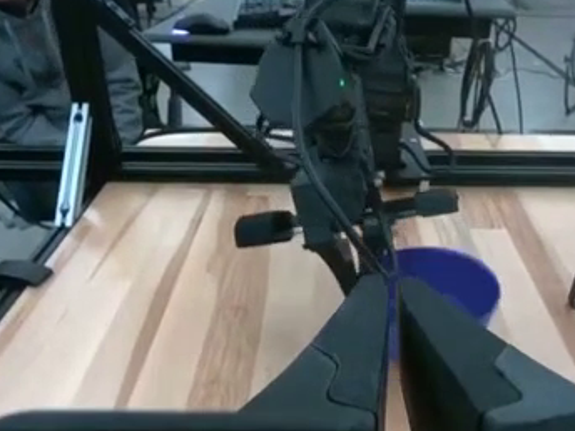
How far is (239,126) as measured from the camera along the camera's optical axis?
26.24 inches

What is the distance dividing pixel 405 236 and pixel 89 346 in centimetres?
32.5

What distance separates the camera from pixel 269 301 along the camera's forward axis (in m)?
0.497

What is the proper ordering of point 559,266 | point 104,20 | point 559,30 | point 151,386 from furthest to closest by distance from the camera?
point 559,30 → point 104,20 → point 559,266 → point 151,386

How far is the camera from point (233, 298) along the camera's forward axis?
1.651ft

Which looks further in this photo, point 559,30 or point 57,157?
point 559,30

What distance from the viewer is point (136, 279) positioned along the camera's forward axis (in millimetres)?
530

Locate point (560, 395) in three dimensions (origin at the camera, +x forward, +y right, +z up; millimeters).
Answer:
(58, 31, -20)

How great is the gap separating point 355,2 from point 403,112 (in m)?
0.246

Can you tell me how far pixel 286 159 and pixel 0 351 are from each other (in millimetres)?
372

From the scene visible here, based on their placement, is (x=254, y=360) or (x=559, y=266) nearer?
(x=254, y=360)

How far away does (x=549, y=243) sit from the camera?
562 mm

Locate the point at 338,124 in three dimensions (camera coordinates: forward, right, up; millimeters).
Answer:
(382, 37, 65)

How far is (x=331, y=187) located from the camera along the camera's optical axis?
391 mm

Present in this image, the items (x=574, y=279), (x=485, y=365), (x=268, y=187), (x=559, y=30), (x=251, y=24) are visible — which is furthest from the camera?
(x=559, y=30)

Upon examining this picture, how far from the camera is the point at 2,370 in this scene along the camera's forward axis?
438mm

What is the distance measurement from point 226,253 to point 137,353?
14.8 centimetres

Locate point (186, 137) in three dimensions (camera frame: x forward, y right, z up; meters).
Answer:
(0.791, -0.142, 0.112)

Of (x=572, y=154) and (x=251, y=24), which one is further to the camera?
(x=251, y=24)

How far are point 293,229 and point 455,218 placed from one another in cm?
25.0

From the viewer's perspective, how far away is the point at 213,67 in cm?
114.3

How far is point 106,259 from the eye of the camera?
56.1 cm

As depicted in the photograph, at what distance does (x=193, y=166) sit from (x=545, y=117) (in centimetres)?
290.4
